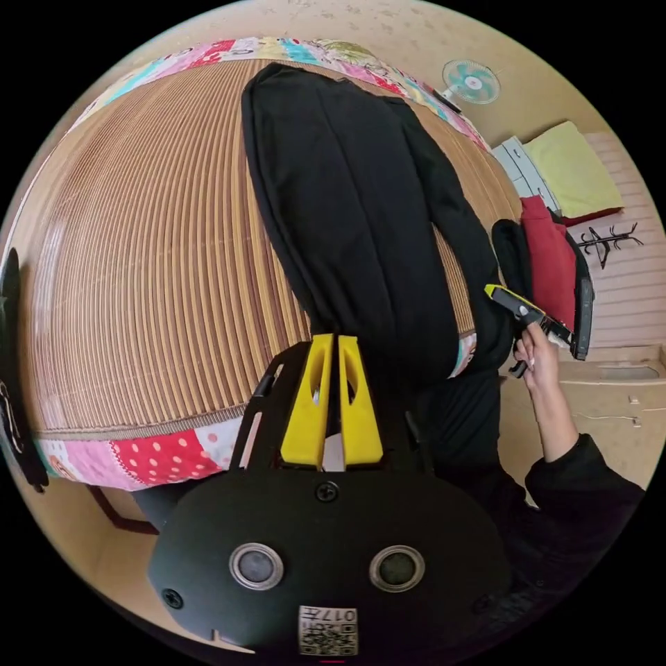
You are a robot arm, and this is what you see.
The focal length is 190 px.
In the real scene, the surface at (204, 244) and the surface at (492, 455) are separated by 63.3 cm, point to point.
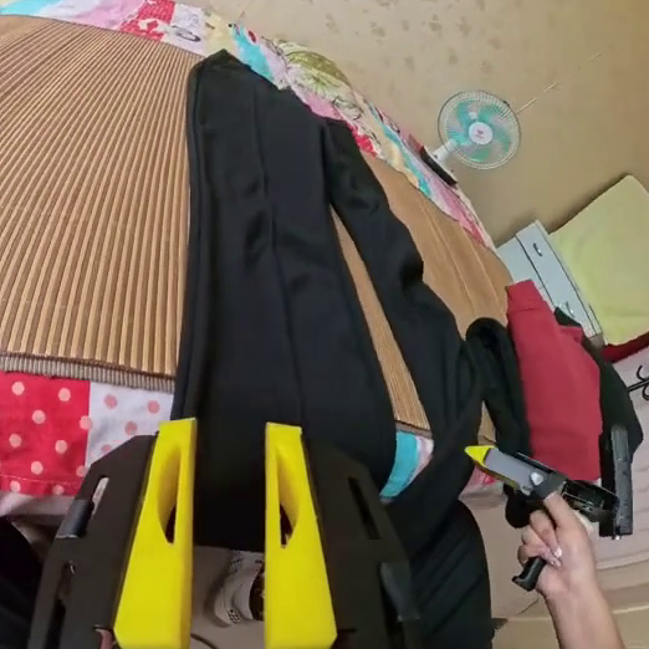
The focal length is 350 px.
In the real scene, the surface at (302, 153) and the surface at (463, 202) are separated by 127.9 cm, point to point.
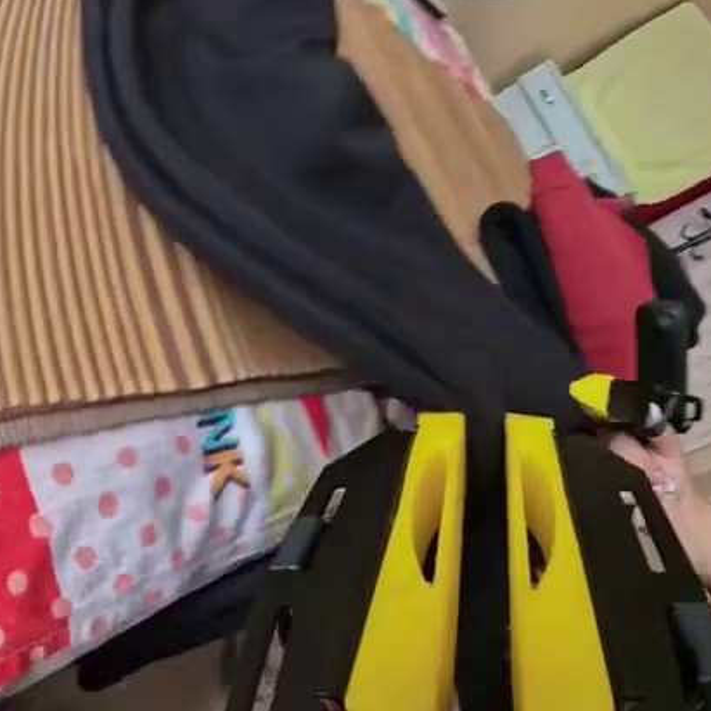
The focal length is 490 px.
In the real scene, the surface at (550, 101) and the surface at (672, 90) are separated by 60.3 cm, point to point.
